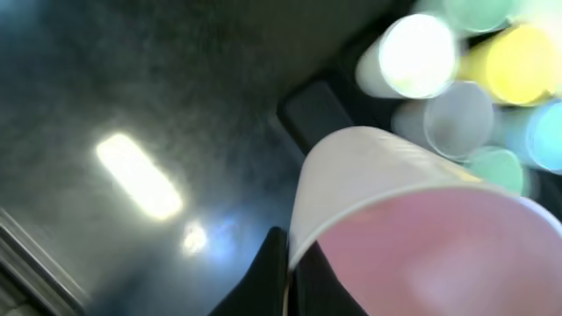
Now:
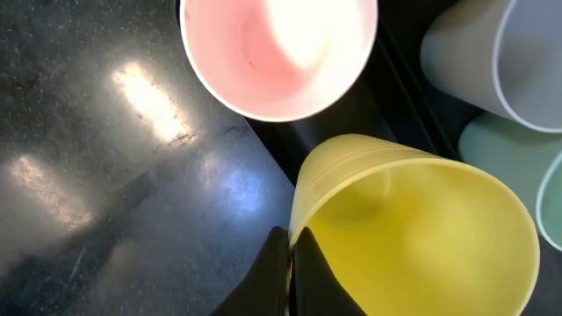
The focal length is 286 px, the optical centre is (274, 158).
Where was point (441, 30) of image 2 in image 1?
[399, 114]
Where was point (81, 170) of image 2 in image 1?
[190, 204]
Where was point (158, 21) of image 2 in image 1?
[248, 112]
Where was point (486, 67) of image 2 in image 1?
[422, 132]
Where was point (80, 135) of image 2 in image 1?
[193, 180]
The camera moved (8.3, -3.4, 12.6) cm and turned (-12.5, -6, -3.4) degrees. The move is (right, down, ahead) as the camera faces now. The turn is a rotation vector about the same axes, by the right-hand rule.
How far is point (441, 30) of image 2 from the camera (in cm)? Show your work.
Match in image 1: (399, 114)
Lens distortion: small
Corrected for the turn = (399, 114) rotated by (12.5, 6, 3.4) degrees = (450, 52)
Disparity in y = 52 - 30 = 22 px
Pixels from centre = 52 - 158 = -106 px
Depth = (focal length × move down - pixels from centre × move ahead) / disparity = (286 × (-3.4) - (-106) × 12.6) / 22 = (-972.4 - (-1335.6)) / 22 = 363.2 / 22 = 16.5 cm
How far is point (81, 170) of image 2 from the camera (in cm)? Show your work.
Match in image 1: (190, 204)
Lens distortion: small
Corrected for the turn = (190, 204) rotated by (12.5, 6, 3.4) degrees = (222, 137)
Disparity in x = 222 - 81 = 141 px
Pixels from centre = 222 - 274 = -52 px
Depth = (focal length × move right - pixels from centre × move ahead) / disparity = (286 × 8.3 - (-52) × 12.6) / 141 = (2373.8 - (-655.2)) / 141 = 3029 / 141 = 21.5 cm
